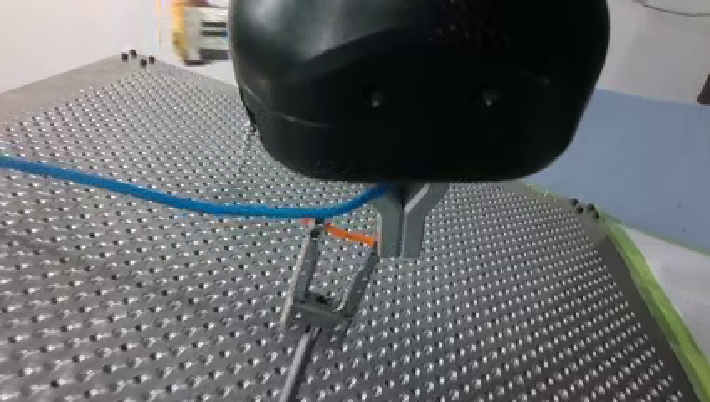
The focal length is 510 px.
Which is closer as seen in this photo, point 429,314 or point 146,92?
point 429,314

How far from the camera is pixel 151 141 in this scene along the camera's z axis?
592mm

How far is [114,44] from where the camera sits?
1.255 metres

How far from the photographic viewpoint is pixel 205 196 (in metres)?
0.524

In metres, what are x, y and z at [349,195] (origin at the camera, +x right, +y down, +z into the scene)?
(-0.014, -0.027, 0.626)

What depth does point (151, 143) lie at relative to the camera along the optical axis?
1.932 ft

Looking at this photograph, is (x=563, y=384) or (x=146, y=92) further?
(x=146, y=92)

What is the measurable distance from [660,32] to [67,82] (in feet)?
4.577

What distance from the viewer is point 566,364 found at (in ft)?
1.516

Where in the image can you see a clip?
(329, 290)

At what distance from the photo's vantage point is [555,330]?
504 millimetres

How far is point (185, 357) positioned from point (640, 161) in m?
1.096

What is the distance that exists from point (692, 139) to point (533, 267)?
82.9 cm

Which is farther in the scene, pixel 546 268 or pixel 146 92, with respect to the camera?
pixel 146 92

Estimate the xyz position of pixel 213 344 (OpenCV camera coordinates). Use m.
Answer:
(-0.104, 0.090, 0.360)

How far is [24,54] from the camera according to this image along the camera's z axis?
1.315m

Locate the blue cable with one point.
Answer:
(168, 200)

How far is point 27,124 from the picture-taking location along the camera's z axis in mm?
539

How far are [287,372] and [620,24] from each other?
4.505 ft
